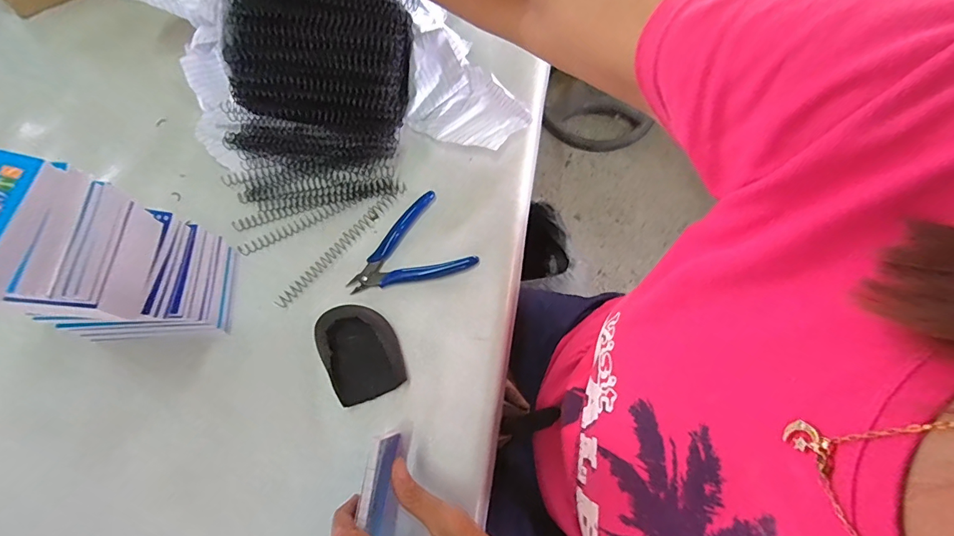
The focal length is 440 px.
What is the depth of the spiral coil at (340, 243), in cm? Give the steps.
Edge pixels: (277, 306), (405, 185)
Actual span: about 17.7 cm
Apparent span = sqrt((405 - 277)^2 + (306 - 185)^2) = 176 px
Distance from the camera = focal length * actual span / apparent span = 440 * 17.7 / 176 = 44.2 cm
